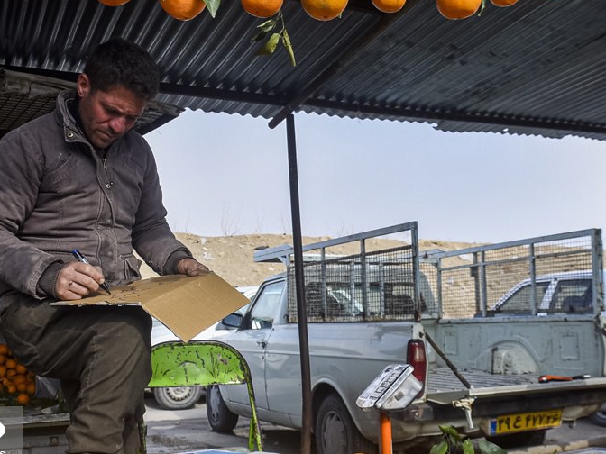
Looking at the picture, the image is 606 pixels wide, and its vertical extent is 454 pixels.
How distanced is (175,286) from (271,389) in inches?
221

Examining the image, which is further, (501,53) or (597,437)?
(597,437)

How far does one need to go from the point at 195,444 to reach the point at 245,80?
4729mm

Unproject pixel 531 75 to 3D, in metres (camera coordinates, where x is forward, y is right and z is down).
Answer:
(6.15, 2.04, -1.35)

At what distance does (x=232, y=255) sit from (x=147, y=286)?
42.4 metres

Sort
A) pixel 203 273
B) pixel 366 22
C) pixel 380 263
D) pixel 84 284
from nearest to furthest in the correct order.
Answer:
pixel 84 284 → pixel 203 273 → pixel 366 22 → pixel 380 263

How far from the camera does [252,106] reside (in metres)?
6.22

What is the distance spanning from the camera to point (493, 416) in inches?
233

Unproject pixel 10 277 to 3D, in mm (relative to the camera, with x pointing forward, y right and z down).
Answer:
(2539, -1072, 187)

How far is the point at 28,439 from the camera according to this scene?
168 inches

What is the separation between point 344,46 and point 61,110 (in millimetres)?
2700

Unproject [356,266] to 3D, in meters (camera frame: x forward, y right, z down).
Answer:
(7.36, 0.57, 0.42)

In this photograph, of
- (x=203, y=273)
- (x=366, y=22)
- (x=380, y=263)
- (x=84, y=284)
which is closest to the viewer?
(x=84, y=284)

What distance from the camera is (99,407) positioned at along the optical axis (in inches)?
96.5

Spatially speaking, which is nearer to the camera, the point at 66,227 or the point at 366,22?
the point at 66,227

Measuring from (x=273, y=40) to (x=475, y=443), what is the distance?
4.72ft

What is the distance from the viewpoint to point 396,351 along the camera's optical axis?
5.81 m

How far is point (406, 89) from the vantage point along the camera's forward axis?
6255 millimetres

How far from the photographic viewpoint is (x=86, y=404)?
8.07 feet

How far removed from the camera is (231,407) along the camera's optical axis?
868 cm

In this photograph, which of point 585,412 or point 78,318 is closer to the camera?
point 78,318

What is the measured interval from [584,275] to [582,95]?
1.86 m

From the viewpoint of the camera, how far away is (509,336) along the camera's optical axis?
783 centimetres
